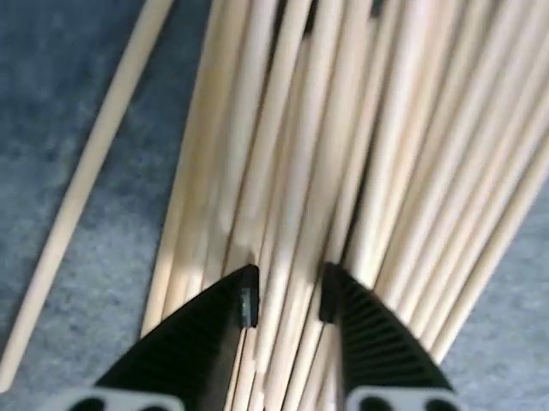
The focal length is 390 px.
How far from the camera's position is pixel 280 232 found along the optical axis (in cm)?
11.9

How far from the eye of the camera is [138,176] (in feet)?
0.390

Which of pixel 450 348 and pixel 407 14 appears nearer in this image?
pixel 407 14

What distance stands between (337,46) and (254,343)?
101mm

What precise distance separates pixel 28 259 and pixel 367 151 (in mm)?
114

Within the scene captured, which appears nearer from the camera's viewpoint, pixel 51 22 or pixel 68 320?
pixel 51 22

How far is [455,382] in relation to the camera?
147mm

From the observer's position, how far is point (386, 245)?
0.121 metres

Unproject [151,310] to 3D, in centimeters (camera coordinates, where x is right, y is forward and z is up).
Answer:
(-4.5, 13.2, -3.5)

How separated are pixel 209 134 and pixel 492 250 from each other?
0.097 m

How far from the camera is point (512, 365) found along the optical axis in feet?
0.475

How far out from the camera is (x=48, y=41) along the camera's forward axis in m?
0.106

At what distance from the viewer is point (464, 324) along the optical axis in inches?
5.43

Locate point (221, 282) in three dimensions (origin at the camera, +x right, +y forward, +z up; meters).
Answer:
(-0.019, 0.113, -0.022)

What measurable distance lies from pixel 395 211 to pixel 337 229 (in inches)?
0.72

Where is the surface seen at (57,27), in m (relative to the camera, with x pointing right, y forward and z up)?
(-0.061, 0.105, 0.048)

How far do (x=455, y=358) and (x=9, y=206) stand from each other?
0.526ft

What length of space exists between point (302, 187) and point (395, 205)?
29mm

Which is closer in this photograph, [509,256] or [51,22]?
[51,22]

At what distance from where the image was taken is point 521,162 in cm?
11.7

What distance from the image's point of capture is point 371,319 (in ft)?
0.328
